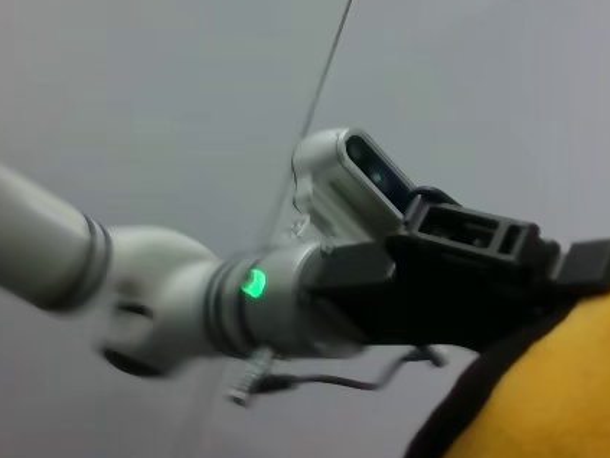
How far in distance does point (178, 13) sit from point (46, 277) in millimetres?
330

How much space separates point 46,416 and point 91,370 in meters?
0.05

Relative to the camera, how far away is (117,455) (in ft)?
2.29

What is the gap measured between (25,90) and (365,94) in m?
0.29

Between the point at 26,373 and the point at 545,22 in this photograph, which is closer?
the point at 26,373

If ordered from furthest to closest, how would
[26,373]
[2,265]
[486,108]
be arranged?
[486,108]
[26,373]
[2,265]

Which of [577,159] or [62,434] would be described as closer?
[62,434]

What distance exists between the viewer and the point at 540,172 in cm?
84.8

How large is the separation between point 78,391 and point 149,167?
7.37 inches

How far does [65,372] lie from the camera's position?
2.277ft

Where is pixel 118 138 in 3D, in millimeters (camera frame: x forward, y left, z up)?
(719, 154, 75)

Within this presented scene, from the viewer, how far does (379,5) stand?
80.5 cm

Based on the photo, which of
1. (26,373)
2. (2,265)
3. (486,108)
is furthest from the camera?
(486,108)

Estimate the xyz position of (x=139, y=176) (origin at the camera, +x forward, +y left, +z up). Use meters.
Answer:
(0.722, 0.137, 0.044)

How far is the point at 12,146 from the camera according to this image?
0.69 metres

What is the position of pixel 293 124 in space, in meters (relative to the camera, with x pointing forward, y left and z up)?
(0.768, 0.010, 0.093)

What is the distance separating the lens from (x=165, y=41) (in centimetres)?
73.7

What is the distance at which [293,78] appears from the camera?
2.530ft

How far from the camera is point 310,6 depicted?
78.1 centimetres

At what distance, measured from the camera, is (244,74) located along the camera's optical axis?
0.76 meters

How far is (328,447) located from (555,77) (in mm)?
421

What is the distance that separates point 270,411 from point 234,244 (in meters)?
0.14
